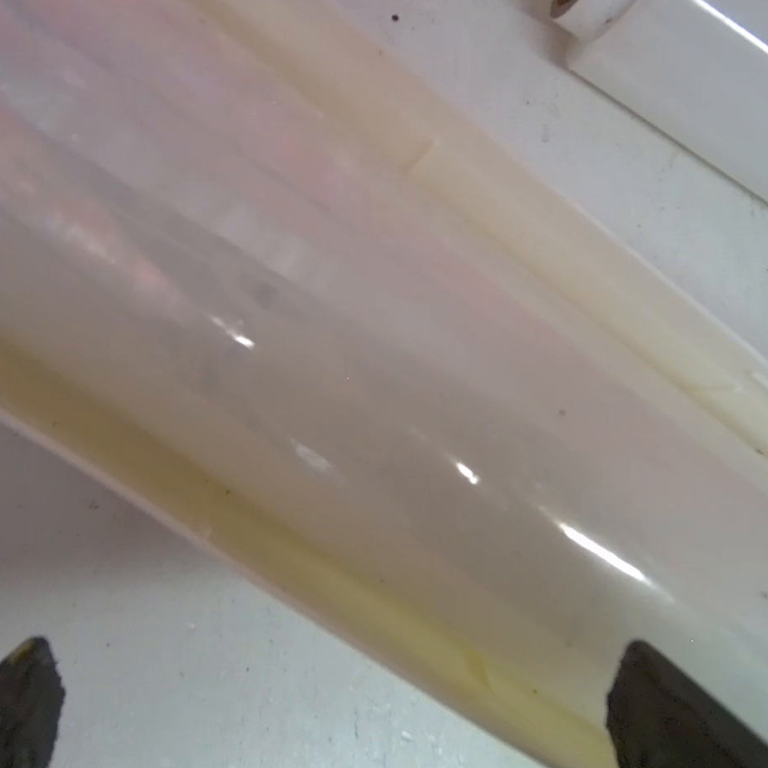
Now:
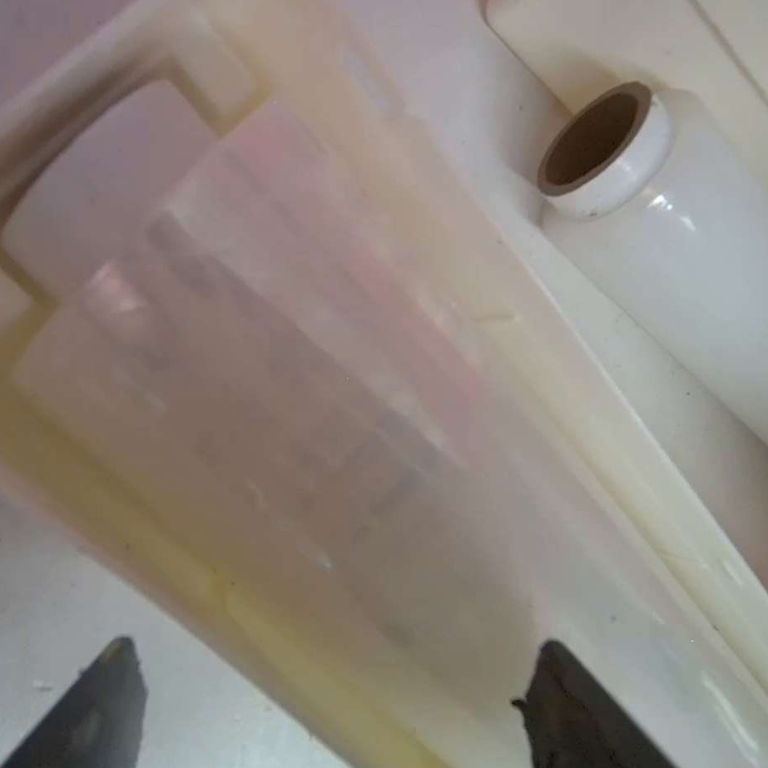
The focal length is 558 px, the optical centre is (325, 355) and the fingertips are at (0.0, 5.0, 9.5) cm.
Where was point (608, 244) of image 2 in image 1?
[627, 52]
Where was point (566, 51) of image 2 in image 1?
out of view
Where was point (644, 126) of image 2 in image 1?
out of view
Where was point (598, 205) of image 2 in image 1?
[609, 9]
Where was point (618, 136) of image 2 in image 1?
out of view
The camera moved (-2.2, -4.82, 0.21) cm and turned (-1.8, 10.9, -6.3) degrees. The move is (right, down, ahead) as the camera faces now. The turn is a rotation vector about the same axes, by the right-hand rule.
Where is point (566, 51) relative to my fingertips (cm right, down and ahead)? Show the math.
Match in image 1: out of view, so can't triangulate
Depth by eye ≈ 18.0 cm
Right of the camera ≈ 7.8 cm
Down from the camera ≈ -9.2 cm
From the fingertips = (right, down, depth) - fingertips = (7.8, -9.2, 18.0) - (0.0, 5.0, 9.5) = (7.8, -14.2, 8.5) cm
Between the fingers? no
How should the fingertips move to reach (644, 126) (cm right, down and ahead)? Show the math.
Match in image 1: out of view, so can't triangulate
Depth by eye ≈ 15.5 cm
Right of the camera ≈ 8.9 cm
Down from the camera ≈ -6.0 cm
From the fingertips = (right, down, depth) - fingertips = (8.9, -6.0, 15.5) - (0.0, 5.0, 9.5) = (8.9, -11.0, 6.0) cm
Between the fingers? no
